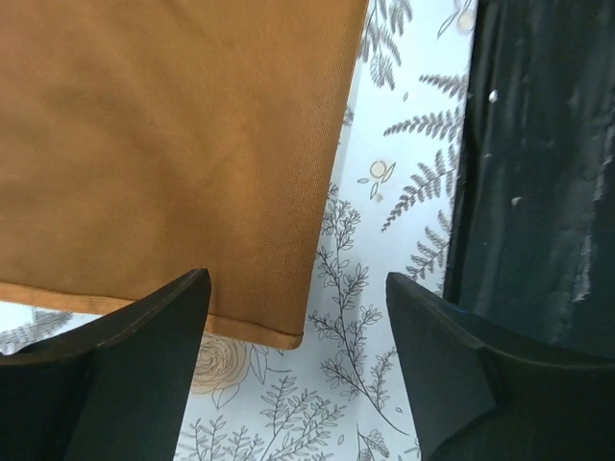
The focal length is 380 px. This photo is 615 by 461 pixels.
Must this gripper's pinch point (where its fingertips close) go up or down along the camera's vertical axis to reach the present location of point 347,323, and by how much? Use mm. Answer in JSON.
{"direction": "down", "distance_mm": 25}

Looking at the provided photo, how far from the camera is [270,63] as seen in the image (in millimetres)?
148

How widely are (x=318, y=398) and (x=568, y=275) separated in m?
0.14

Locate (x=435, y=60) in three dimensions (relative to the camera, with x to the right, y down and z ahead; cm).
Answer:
(5.9, -7.6, 16.3)

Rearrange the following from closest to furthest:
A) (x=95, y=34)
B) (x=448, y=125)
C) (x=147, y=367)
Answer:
(x=147, y=367)
(x=95, y=34)
(x=448, y=125)

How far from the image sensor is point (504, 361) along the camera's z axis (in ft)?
0.21

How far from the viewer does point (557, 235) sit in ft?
0.61

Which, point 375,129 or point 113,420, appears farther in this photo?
point 375,129

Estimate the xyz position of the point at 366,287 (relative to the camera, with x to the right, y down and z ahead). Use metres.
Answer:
(0.032, 0.025, 0.179)

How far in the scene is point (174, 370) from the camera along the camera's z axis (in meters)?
0.11

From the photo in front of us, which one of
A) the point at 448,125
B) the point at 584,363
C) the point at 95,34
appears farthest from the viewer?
the point at 448,125

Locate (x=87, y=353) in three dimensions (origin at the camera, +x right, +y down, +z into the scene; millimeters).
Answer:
(-38, 22, 67)

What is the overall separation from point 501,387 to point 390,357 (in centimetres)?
13.0

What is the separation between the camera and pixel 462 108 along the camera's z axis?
6.65 inches

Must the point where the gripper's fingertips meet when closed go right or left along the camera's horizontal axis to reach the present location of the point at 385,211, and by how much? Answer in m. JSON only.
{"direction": "right", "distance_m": 0.041}

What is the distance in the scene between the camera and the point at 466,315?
9.7 centimetres

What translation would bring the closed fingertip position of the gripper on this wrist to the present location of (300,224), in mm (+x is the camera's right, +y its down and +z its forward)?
(2, -22, 7)

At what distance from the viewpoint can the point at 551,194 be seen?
183mm

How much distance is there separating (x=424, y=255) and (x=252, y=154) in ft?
0.31

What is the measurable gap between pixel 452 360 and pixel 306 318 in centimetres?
10.0

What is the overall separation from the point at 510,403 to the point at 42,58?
0.589 feet

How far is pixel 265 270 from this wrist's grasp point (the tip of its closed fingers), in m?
0.02

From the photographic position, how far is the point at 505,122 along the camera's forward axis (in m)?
0.17

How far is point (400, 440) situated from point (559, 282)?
11.7 centimetres

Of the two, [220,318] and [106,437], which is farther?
[220,318]

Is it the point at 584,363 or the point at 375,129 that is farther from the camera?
the point at 375,129

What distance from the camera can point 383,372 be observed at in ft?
0.62
